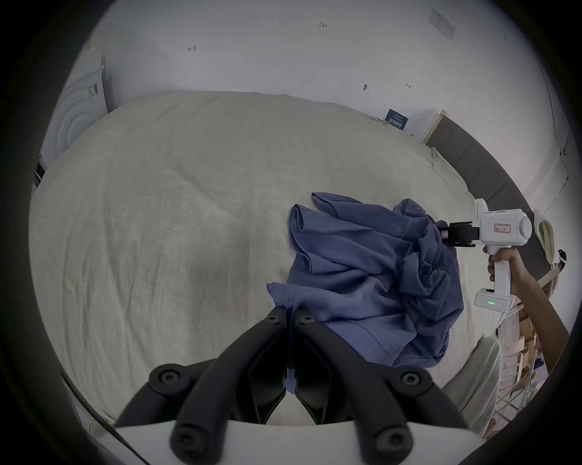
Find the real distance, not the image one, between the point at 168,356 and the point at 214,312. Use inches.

3.0

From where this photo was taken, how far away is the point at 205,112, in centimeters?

40.7

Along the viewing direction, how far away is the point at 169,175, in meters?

0.238

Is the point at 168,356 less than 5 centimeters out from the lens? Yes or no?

No

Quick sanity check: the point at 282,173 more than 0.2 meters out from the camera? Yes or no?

Yes

